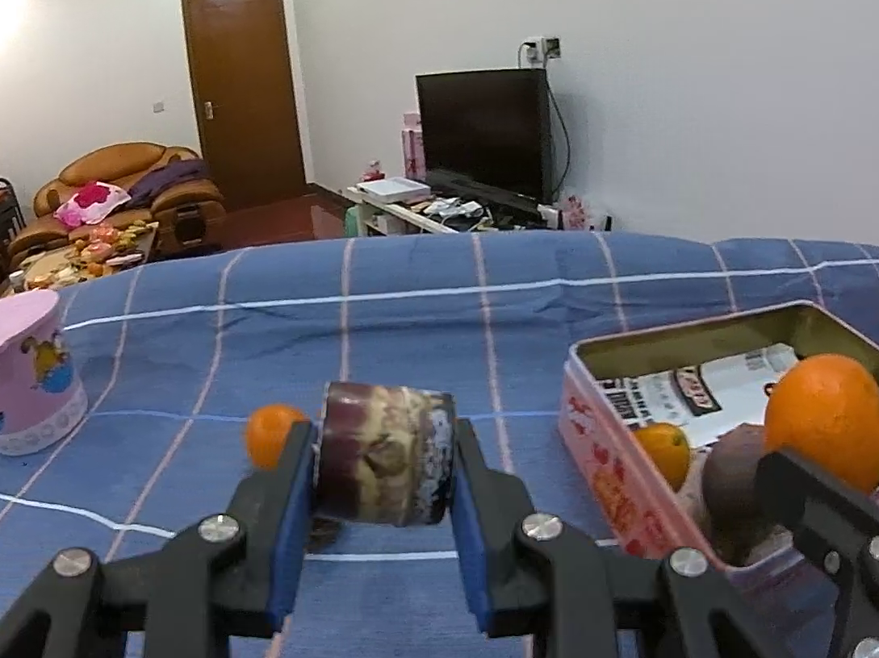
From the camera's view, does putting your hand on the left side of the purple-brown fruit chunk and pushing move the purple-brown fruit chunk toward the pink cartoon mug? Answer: No
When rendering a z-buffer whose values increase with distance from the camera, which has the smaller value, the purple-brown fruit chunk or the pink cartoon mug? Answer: The purple-brown fruit chunk
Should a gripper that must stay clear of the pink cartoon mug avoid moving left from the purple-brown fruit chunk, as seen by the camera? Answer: Yes
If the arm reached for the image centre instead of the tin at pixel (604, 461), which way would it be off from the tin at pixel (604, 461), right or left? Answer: Left
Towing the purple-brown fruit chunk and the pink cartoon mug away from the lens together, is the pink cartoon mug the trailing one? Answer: No
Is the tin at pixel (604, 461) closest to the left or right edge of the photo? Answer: Right
